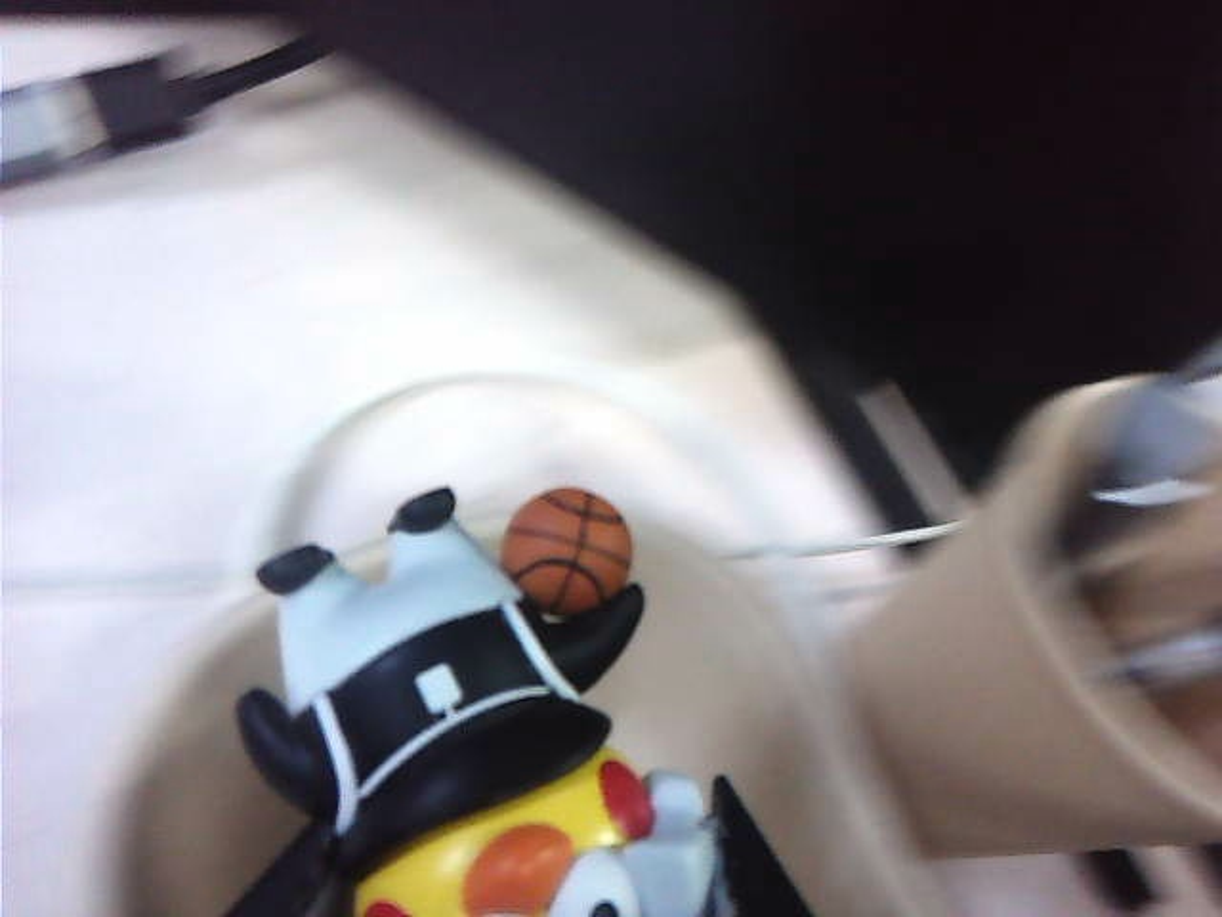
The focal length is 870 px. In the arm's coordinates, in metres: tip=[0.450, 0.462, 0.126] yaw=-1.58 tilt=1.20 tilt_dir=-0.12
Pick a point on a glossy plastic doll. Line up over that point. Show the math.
Glossy plastic doll: pixel (466, 765)
Where the gripper would land: (540, 793)
Offset right in the picture ≈ -0.010 m
Offset up in the picture ≈ -0.002 m
Picture right, in the arm's axes = (cos(yaw), sin(yaw)) = (cos(-1.58), sin(-1.58)) = (-0.009, -1.000)
Picture up, in the arm's axes = (-sin(yaw), cos(yaw)) = (1.000, -0.009)
Move = offset right × picture right + offset up × picture up = -0.010 × (-0.009, -1.000) + (-0.002) × (1.000, -0.009) = (-0.002, 0.010) m
New position = tip + move = (0.450, 0.462) + (-0.002, 0.010) = (0.448, 0.472) m
Distance to move = √((-0.002)² + 0.010²) = 0.010 m
Lined up already (within 0.02 m)? 0.010 < 0.02, so yes
